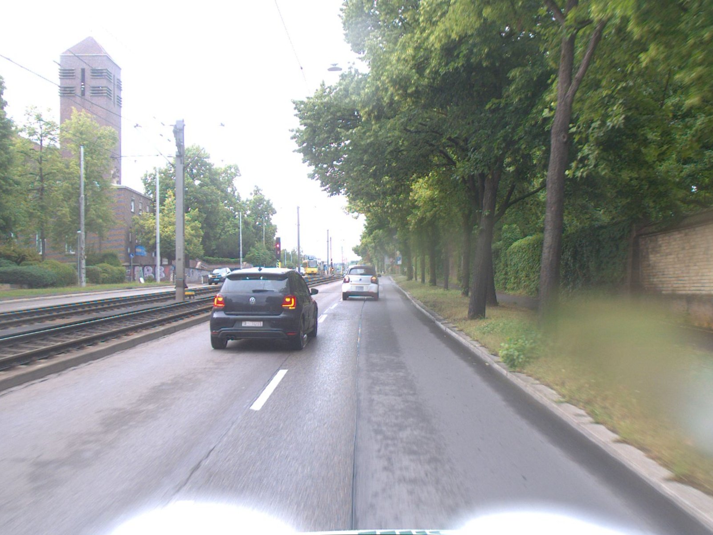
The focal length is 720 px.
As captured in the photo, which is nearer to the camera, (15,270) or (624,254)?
(624,254)

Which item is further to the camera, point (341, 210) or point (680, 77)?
point (341, 210)

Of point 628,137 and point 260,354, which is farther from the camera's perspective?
point 628,137

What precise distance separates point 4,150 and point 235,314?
39852 mm

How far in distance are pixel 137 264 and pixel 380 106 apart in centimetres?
6594

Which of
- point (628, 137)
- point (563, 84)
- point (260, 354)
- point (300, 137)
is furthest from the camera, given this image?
point (300, 137)

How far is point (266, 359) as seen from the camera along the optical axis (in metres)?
11.9

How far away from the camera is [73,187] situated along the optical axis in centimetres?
6357

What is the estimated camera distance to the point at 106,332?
17.3m

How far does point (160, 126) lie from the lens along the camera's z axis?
30.8m

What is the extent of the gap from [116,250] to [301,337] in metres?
67.9

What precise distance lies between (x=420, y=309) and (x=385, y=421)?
18629 mm

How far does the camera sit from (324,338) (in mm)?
15312

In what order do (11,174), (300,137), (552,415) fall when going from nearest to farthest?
1. (552,415)
2. (300,137)
3. (11,174)

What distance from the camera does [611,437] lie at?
6298mm

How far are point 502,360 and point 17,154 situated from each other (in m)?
52.1

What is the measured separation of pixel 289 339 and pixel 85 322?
31.0 ft

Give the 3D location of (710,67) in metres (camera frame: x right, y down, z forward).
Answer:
(4.18, -2.25, 8.37)

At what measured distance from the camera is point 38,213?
5296cm

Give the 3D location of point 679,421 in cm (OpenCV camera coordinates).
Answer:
(281, 127, 619)

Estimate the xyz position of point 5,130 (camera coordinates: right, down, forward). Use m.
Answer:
(-21.96, -8.16, 45.60)

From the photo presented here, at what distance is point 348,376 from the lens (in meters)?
10.1

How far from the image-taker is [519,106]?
648 inches
